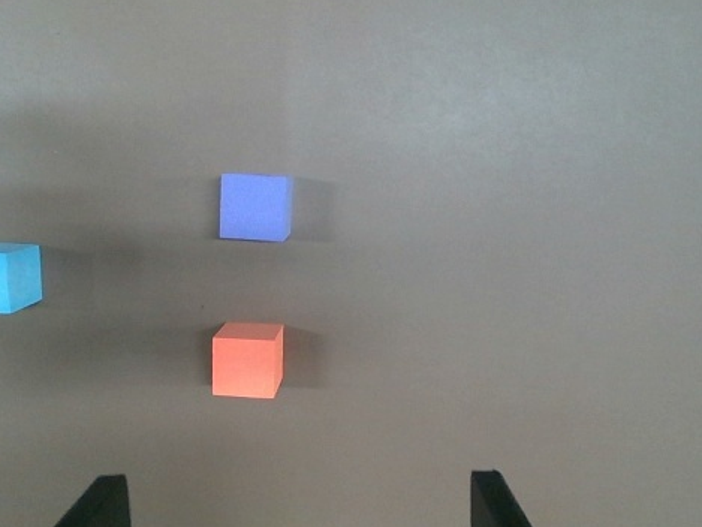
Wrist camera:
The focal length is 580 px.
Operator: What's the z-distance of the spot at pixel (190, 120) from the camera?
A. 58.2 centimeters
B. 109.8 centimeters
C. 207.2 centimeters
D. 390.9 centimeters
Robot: A.
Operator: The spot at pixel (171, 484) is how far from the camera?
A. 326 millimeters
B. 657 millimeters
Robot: B.
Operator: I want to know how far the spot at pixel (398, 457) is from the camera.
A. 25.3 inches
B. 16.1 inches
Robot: A.
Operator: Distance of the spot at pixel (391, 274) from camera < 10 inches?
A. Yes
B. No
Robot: B.
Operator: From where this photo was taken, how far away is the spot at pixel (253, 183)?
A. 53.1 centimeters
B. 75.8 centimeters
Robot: A.
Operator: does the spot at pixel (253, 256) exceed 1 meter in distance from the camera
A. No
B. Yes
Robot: A.
